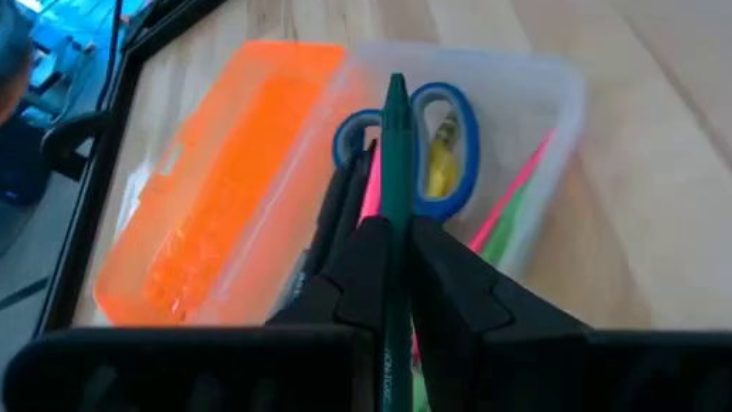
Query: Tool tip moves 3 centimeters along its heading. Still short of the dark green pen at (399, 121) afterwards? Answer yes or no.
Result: No
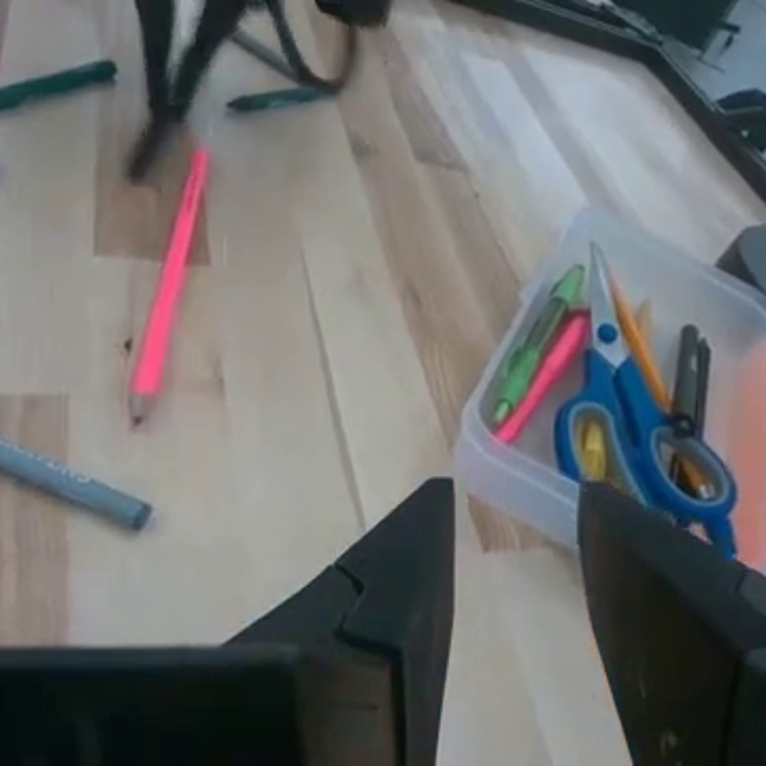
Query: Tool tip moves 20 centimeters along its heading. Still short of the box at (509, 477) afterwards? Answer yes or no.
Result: No
